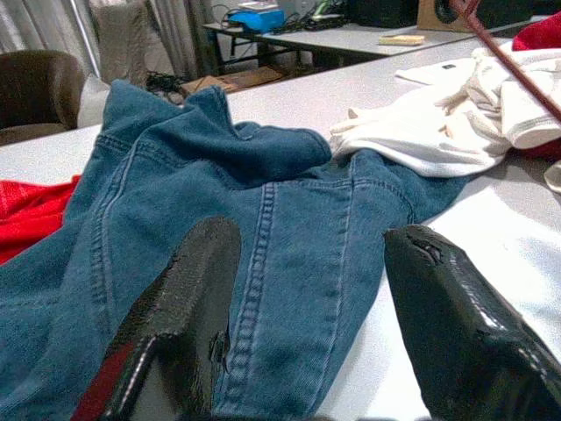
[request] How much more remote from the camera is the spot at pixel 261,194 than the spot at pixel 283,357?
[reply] About 0.105 meters
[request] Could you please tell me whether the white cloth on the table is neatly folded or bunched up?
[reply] The white cloth is bunched up in a loose heap.
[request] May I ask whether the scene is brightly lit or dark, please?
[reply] It is brightly lit.
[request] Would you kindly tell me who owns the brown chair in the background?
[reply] Sorry, the photo can't tell me that.
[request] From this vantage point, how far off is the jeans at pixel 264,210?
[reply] About 0.272 meters
